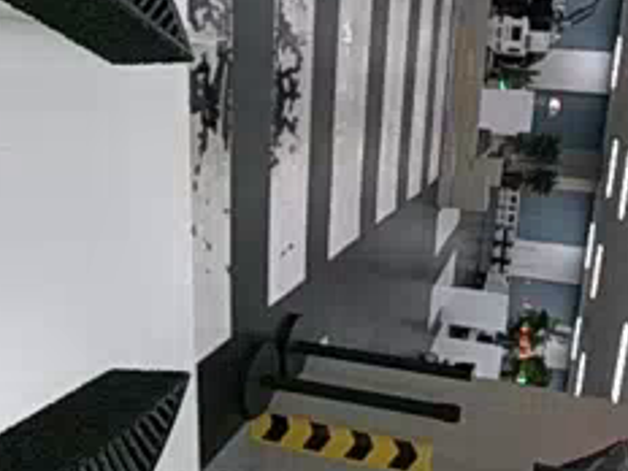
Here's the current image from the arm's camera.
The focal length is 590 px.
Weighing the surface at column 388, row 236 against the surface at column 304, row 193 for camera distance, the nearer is the surface at column 304, row 193.
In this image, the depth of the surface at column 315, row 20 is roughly 8.9ft.
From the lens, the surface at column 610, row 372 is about 28.7ft away.
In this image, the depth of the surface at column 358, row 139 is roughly 11.6ft.
